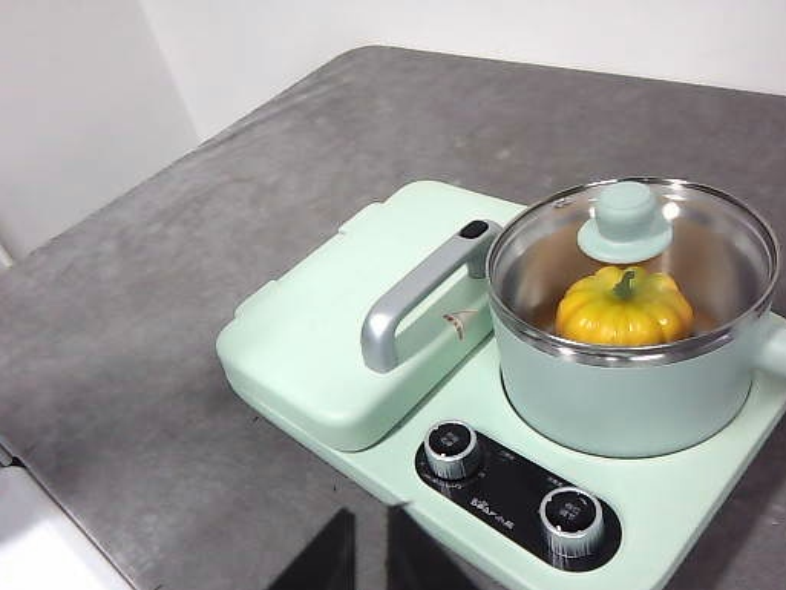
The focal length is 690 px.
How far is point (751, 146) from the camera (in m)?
0.68
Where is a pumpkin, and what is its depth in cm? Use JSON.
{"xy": [624, 307], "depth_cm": 42.7}
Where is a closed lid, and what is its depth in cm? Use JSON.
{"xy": [630, 230], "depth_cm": 36.9}
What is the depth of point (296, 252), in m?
0.74
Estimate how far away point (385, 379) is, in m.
0.46
